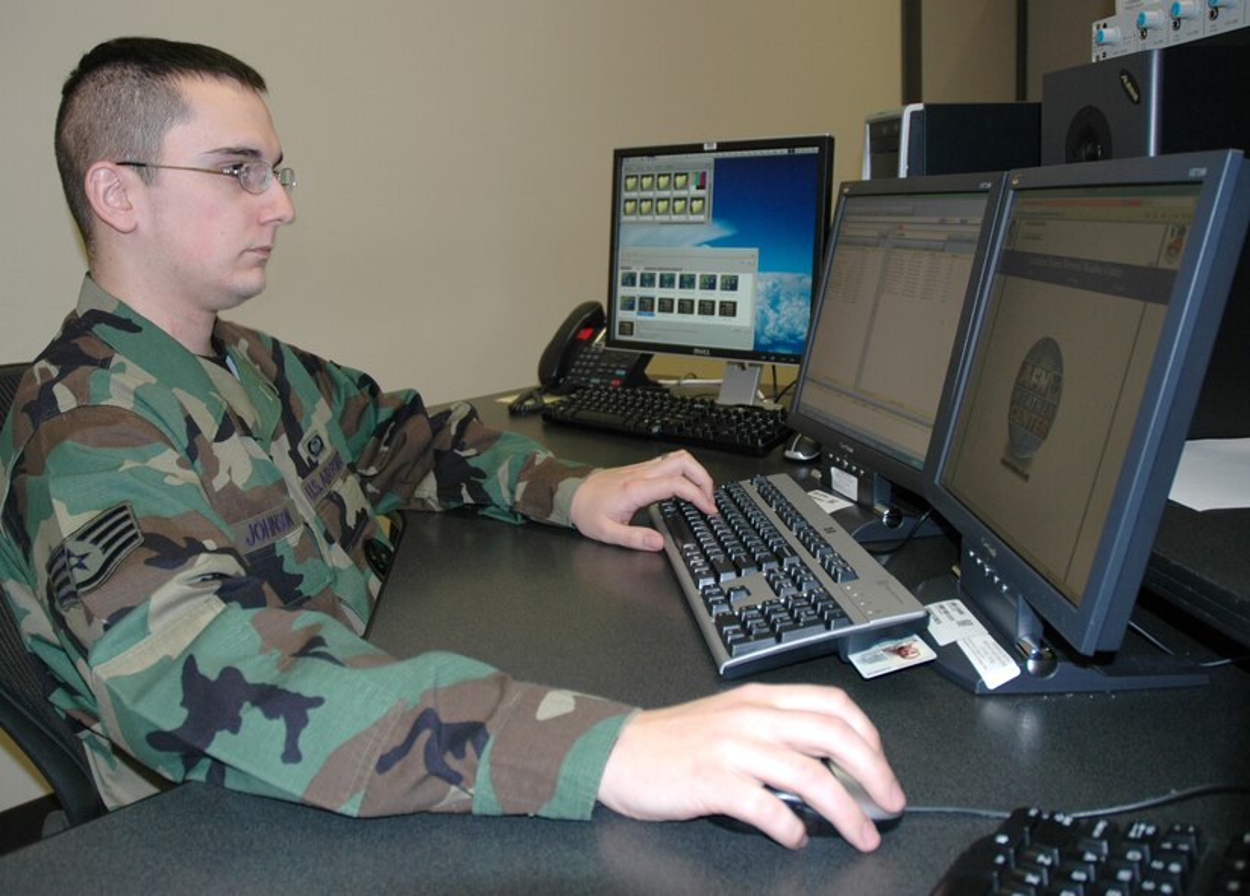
Q1. Measure the straight-line distance from the flat panel monitor at pixel column 888, row 334 to the monitor stand at pixel column 1048, row 655. [metres] Roughly is fine. Return JSON.
A1. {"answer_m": 0.4}

Q2. What's the depth of the spot at column 995, row 663 in this frame? [metres] Roughly is fine. Return JSON.
A2. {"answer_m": 1.2}

Q3. Along the viewing direction, how far away is the computer mouse at pixel column 816, row 817? [metres] Roughly is fine. Return JSON.
A3. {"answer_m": 1.0}

Q4. Estimate the camera's range to the flat panel monitor at pixel column 888, row 334. [metres] Roughly is fine. Return JSON.
A4. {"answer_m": 1.5}

Q5. For this photo, is the spot at column 131, row 70 or the spot at column 584, row 657 closer to the camera? Return JSON.
A5. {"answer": "spot at column 584, row 657"}

Q6. How far into the scene is the monitor stand at pixel column 1048, row 655, counting from the camera? [metres] Roughly is fine. Return JSON.
A6. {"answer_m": 1.2}

